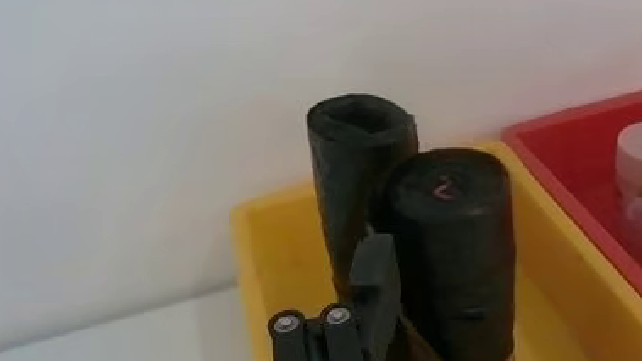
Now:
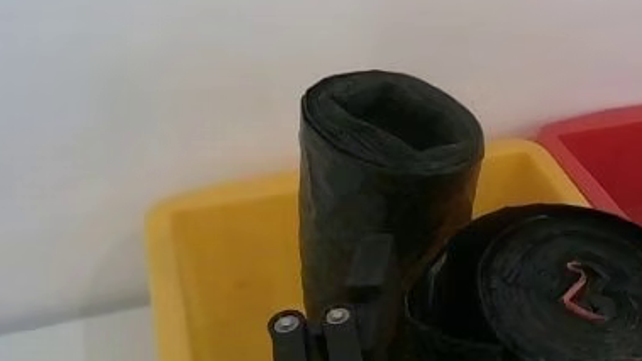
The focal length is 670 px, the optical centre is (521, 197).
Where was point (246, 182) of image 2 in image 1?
[293, 189]
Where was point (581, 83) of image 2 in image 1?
[532, 94]
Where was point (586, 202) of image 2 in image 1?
[536, 179]
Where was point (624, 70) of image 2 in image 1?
[564, 80]
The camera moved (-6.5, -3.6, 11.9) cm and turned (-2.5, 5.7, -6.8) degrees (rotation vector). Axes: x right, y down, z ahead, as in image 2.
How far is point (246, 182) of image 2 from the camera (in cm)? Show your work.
Same point in image 1: (293, 189)
Lens distortion: small
With the camera's turn undone = (293, 189) rotated by (2.5, -5.7, 6.8) degrees = (220, 127)
Parallax in y = 127 − 182 = -55 px
Pixels from centre = 127 − 197 = -70 px
Depth = (focal length × move down − pixels from centre × move ahead) / parallax = (670 × (-3.6) − (-70) × 11.9) / (-55) = (-2412 − (-833)) / (-55) = -1579 / (-55) = 28.7 cm
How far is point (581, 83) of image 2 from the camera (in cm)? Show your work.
Same point in image 1: (532, 94)
Lens distortion: small
With the camera's turn undone = (532, 94) rotated by (2.5, -5.7, 6.8) degrees = (479, 62)
Parallax in x = 479 − 581 = -102 px
Pixels from centre = 479 − 521 = -42 px
Depth = (focal length × move right − pixels from centre × move ahead) / parallax = (670 × (-6.5) − (-42) × 11.9) / (-102) = (-4355 − (-499.8)) / (-102) = -3855.2 / (-102) = 37.8 cm
